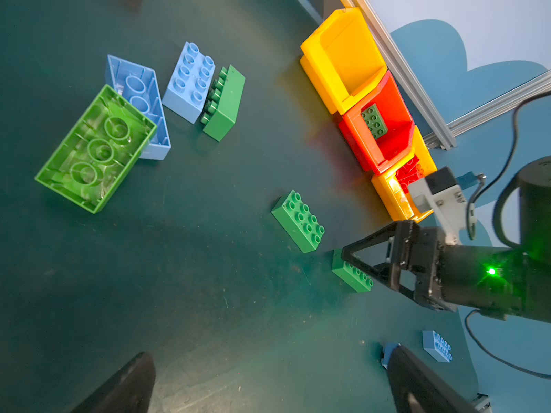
Someone meant to say 'the right one' of the green brick at pixel (223, 101) and the blue brick at pixel (131, 79), as the camera sees them, but said 'the left one' by mistake. Which did they intend, the green brick at pixel (223, 101) or the blue brick at pixel (131, 79)?
the green brick
If I want to set a napkin beside the green brick at pixel (223, 101) on the side away from the blue brick at pixel (131, 79), which side of the green brick at pixel (223, 101) is that in the image, right or left?
right
In a mirror-image copy of the picture, is the green lego at pixel (87, 167) farther right than the light blue lego at pixel (186, 92)?
yes
Which side of the green lego at pixel (87, 167) is the midpoint between the light blue lego at pixel (186, 92) and the green lego at pixel (87, 167), left or right?
right
